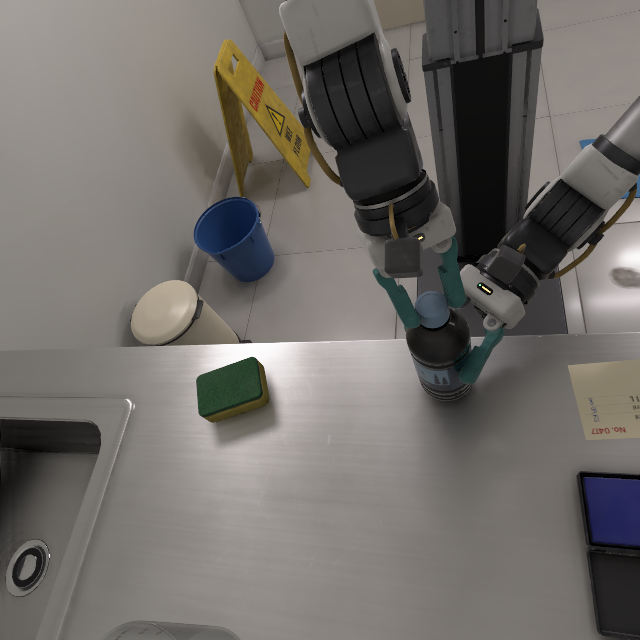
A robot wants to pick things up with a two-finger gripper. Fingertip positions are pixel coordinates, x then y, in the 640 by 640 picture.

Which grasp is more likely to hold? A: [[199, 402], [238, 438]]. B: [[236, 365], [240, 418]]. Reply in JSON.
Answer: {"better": "B", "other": "slips"}

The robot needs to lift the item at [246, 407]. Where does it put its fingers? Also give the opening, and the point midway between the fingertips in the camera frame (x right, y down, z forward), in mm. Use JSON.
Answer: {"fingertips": [[246, 416], [262, 360]], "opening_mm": 85, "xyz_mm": [-93, 96, 667]}

